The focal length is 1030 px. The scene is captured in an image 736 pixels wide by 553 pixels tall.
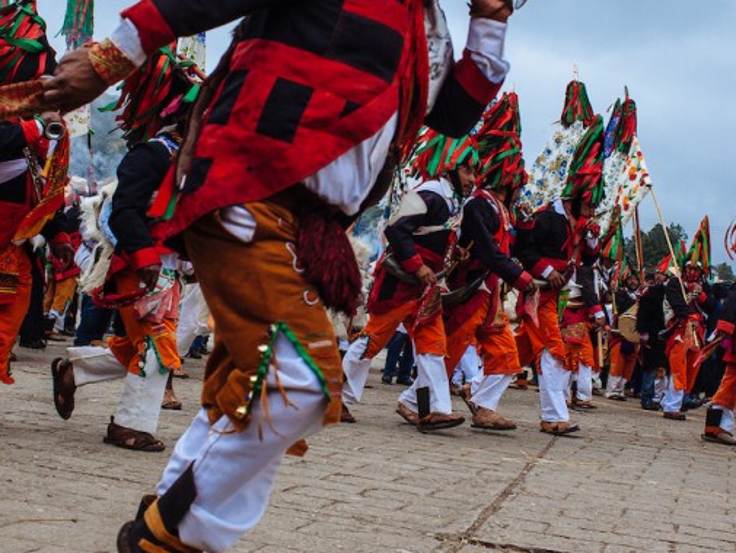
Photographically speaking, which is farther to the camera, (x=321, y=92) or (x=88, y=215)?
(x=88, y=215)

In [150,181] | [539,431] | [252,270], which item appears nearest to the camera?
[252,270]

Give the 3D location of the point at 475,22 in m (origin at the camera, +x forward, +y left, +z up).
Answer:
(2.92, -0.31, 0.73)

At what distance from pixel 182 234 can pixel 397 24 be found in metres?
0.75

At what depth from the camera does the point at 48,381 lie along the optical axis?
29.3ft

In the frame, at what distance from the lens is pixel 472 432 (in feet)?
27.7

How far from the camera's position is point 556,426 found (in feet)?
29.0

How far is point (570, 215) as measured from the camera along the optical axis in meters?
9.96

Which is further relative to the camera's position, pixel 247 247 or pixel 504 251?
pixel 504 251

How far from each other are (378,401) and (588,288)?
10.3 ft

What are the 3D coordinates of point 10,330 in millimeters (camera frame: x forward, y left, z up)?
(5854, 1985, -297)

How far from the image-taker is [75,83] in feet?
7.70

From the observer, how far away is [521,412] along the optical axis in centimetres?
1131

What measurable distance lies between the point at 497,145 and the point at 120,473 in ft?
16.8

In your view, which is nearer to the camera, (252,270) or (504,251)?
(252,270)

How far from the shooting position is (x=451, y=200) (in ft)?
26.7

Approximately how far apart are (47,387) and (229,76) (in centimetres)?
647

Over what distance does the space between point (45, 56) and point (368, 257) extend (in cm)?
1043

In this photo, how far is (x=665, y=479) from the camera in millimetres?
6528

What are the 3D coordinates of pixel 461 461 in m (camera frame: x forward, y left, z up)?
(6.43, -0.58, -1.14)

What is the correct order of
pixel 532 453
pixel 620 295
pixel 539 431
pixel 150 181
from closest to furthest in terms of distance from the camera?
1. pixel 150 181
2. pixel 532 453
3. pixel 539 431
4. pixel 620 295

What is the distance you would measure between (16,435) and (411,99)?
3810mm

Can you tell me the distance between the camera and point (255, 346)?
2.40 m
